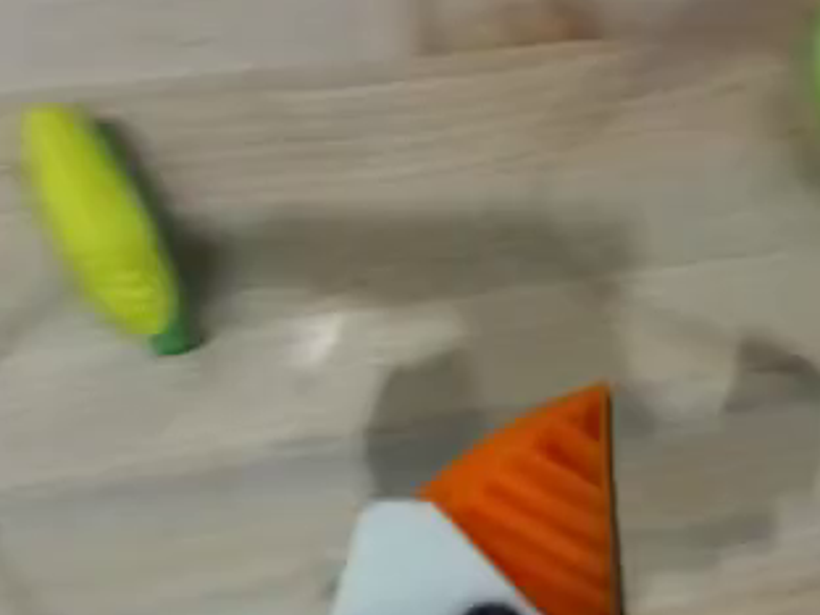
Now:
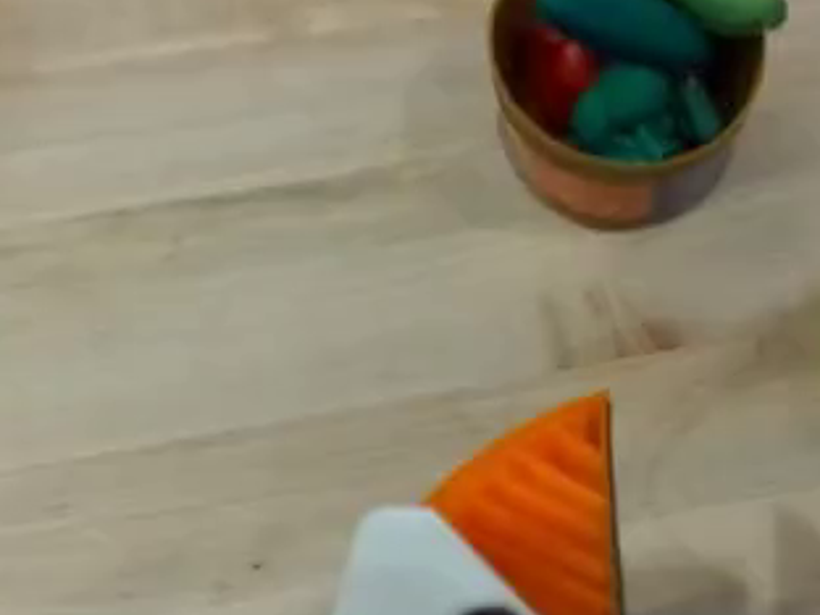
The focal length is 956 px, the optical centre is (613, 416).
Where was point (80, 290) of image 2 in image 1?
out of view
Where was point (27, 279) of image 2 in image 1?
out of view
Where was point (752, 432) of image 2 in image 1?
[705, 170]
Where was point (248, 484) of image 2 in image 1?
out of view
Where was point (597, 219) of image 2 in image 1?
out of view
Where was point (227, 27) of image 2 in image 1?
out of view
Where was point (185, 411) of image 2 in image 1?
out of view
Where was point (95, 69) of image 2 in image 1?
out of view
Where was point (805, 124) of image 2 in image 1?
out of view
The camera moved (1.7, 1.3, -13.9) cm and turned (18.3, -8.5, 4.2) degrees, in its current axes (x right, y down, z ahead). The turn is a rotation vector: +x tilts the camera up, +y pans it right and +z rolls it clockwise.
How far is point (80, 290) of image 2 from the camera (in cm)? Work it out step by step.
Match in image 1: out of view, so can't triangulate
Depth by eye ~ 53.7 cm
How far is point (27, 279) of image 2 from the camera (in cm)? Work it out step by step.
Match in image 1: out of view, so can't triangulate
Depth by eye ~ 53.6 cm
